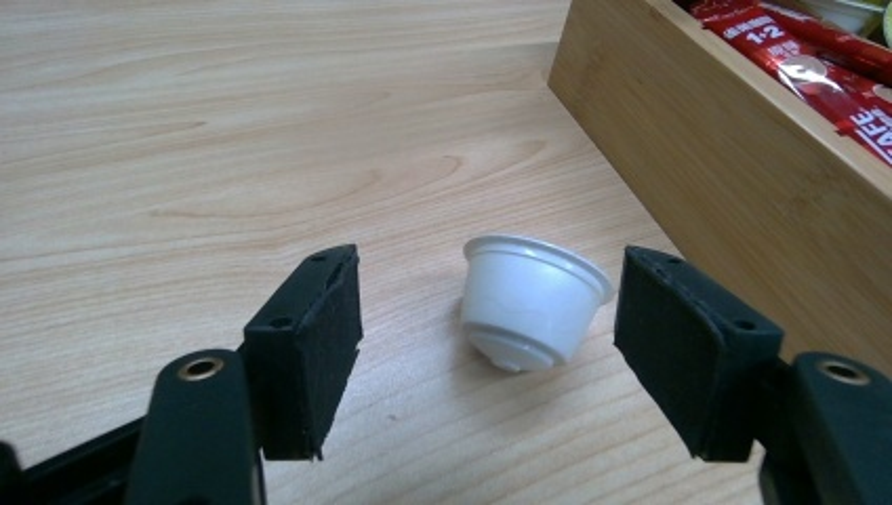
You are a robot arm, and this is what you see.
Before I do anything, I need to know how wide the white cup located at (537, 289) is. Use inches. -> 1.7
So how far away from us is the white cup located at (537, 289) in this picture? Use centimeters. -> 14.3
